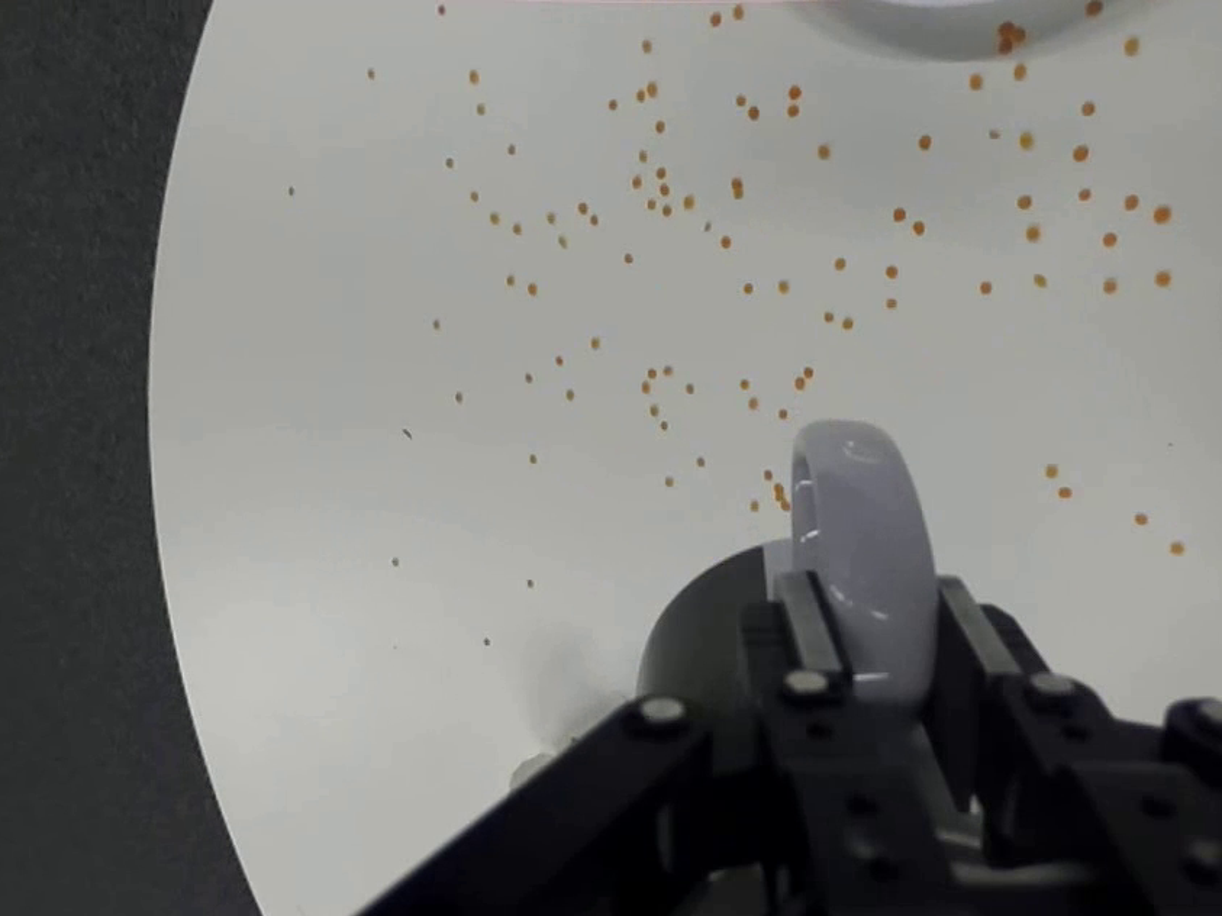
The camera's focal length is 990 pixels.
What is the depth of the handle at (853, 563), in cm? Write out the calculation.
Real span ~ 2.4 cm
Opposite edges: (789, 563), (934, 563)
Span in pixels = 934 - 789 = 145 px
Distance = focal length * real span / span in pixels = 990 * 2.4 / 145 = 16.4 cm
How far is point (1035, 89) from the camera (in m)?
0.33
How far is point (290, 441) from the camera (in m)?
0.58
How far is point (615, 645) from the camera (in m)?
0.49
